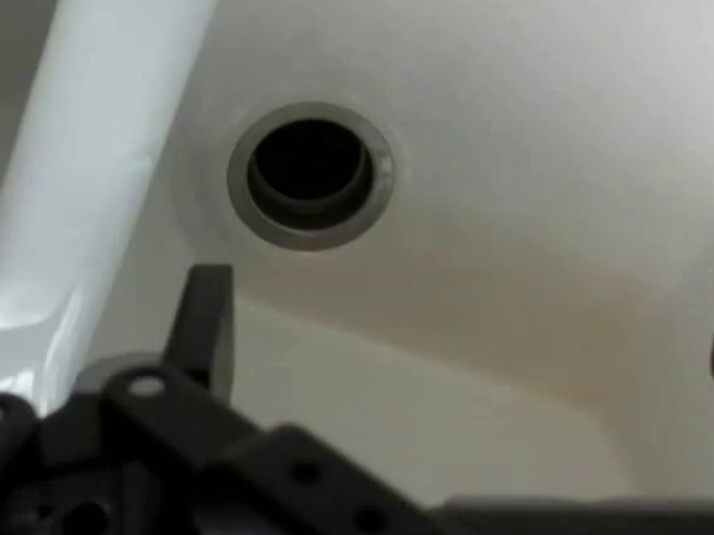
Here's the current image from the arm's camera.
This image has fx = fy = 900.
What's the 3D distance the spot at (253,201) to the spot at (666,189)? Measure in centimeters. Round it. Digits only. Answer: 28
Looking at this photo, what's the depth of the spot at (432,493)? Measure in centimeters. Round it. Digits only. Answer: 61
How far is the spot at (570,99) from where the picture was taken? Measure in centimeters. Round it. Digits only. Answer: 59
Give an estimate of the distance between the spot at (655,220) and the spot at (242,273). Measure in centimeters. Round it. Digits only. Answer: 29
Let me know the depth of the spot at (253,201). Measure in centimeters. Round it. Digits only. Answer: 62
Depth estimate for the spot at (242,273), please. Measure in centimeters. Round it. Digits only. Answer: 64
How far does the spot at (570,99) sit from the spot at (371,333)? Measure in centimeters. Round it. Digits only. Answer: 22
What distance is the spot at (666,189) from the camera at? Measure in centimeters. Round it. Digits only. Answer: 63
